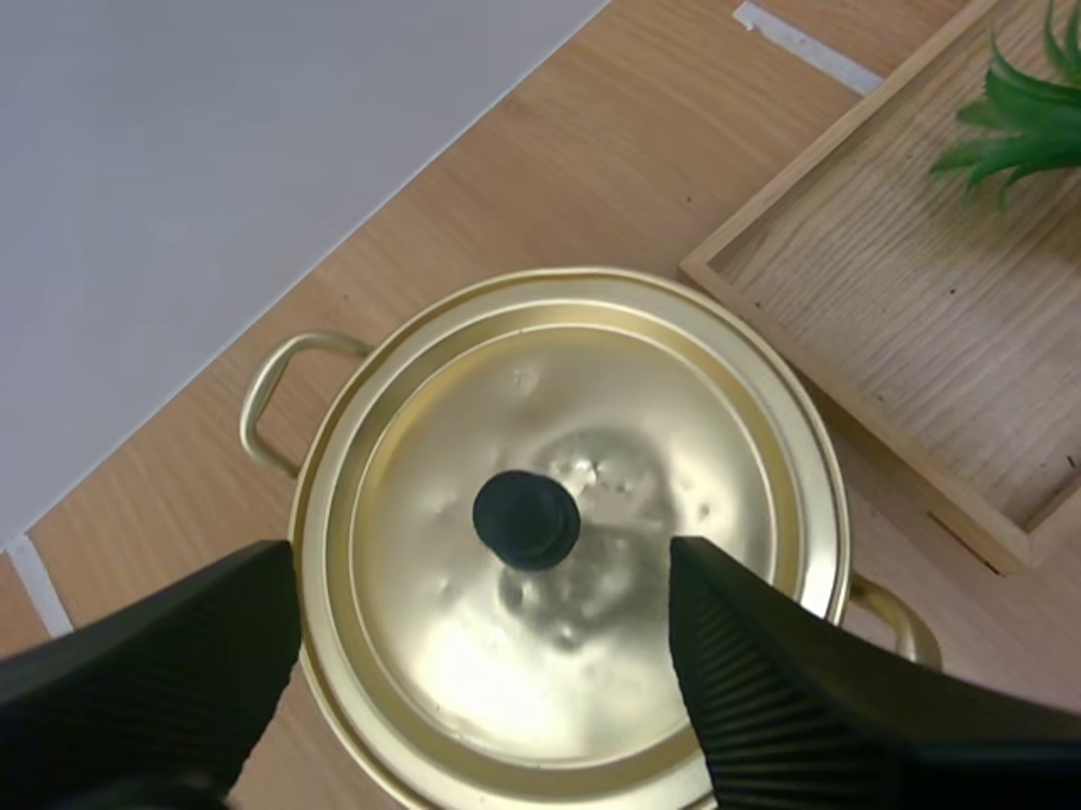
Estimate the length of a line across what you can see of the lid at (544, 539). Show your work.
True size ≈ 17.0 cm
Edge pixels: (294, 539), (847, 539)
Size in pixels = 847 − 294 = 553 px
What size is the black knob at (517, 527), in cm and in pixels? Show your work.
True size ≈ 2.5 cm
Edge pixels: (494, 551), (560, 485)
Size in pixels = √((560 − 494)² + (551 − 485)²) = 93 px
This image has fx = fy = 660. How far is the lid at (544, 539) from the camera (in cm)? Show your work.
Depth = focal length × true size ÷ size in pixels = 660 × 17.0 ÷ 553 = 20.3 cm
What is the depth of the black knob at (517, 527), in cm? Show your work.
Depth = focal length × true size ÷ size in pixels = 660 × 2.5 ÷ 93 = 17.7 cm
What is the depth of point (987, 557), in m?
0.229
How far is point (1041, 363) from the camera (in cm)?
24.0
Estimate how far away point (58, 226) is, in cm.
24.6
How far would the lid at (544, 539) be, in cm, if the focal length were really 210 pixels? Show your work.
Depth = focal length × true size ÷ size in pixels = 210 × 17.0 ÷ 553 = 6.5 cm
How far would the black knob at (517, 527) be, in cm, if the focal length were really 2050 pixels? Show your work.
Depth = focal length × true size ÷ size in pixels = 2050 × 2.5 ÷ 93 = 55.1 cm
